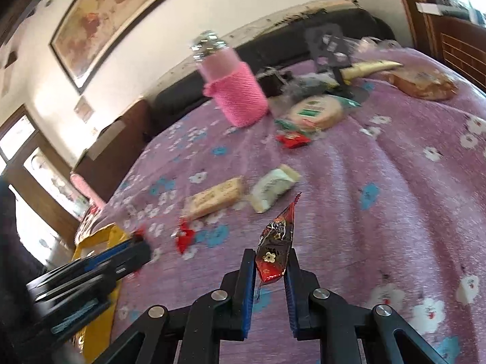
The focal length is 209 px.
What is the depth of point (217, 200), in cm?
23.5
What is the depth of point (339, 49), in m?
0.231
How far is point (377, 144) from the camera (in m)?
0.189
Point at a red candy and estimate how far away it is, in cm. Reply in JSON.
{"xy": [276, 250], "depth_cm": 10.6}
